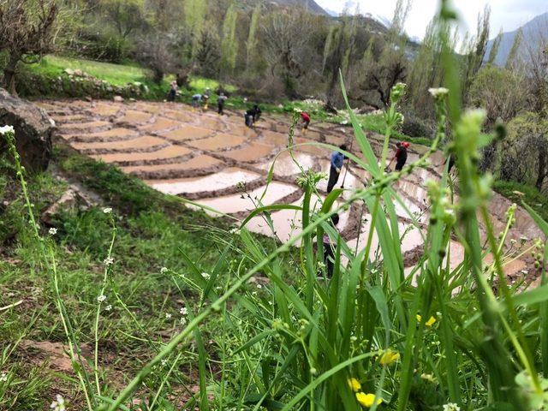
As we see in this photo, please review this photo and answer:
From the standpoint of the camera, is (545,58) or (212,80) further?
(212,80)

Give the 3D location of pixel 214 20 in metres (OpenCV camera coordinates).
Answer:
(-5.10, -15.88, 38.53)

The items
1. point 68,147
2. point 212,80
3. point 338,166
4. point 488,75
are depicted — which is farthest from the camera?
point 212,80

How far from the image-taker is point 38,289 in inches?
111

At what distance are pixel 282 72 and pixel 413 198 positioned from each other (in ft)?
77.4

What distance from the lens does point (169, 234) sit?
5.47 m

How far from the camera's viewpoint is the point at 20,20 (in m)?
9.62

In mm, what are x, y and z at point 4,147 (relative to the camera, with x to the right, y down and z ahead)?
(-2843, -610, 4750)

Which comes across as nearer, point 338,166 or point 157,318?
point 157,318

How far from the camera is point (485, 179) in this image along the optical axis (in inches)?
13.0

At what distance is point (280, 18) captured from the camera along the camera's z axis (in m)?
34.7

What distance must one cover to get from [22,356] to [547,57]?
15.5m

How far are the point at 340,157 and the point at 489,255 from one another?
308 centimetres

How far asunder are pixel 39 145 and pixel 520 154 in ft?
42.9

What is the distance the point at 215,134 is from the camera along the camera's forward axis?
48.6 ft

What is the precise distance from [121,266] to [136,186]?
325 centimetres

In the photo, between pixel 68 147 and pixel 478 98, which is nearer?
pixel 68 147

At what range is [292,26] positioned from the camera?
1352 inches

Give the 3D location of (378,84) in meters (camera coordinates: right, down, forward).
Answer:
(5.37, -6.20, 23.03)

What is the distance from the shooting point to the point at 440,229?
33.8 inches

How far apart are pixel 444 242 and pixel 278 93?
93.1ft

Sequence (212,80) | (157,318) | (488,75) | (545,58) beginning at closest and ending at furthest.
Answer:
(157,318), (545,58), (488,75), (212,80)

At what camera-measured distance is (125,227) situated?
549cm
